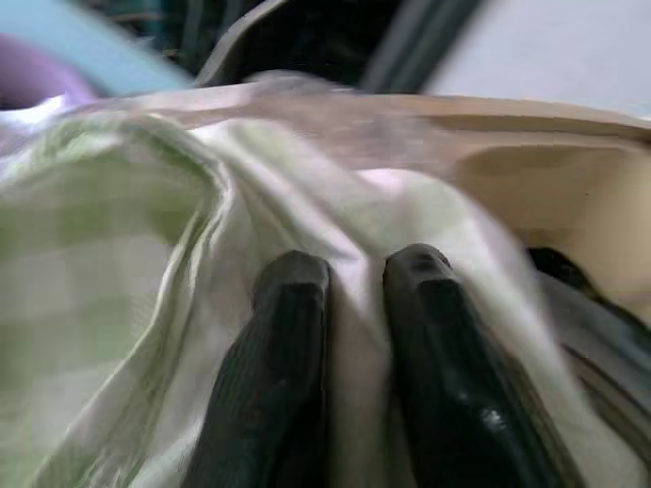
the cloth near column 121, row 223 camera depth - 3.5 inches
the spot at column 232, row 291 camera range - 3.5 inches
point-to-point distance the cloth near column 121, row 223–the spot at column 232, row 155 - 1.2 inches
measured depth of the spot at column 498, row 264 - 4.2 inches
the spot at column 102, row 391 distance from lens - 2.9 inches
